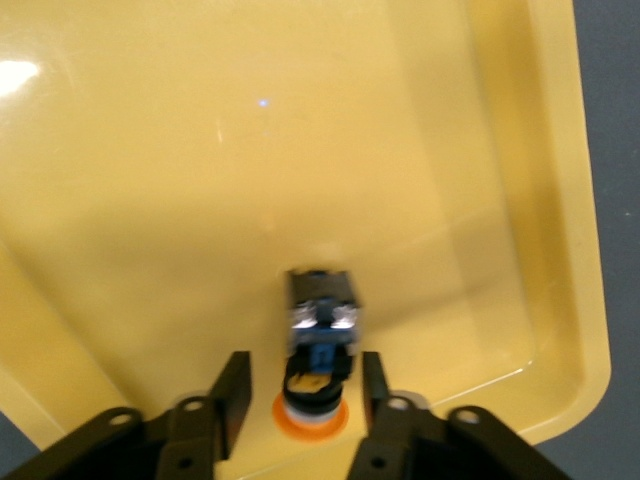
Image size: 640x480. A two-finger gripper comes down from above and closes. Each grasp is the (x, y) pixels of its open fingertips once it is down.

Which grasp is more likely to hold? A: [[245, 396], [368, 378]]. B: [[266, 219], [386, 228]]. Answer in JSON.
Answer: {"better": "A", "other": "misses"}

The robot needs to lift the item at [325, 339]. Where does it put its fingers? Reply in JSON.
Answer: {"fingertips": [[258, 344], [363, 339]]}

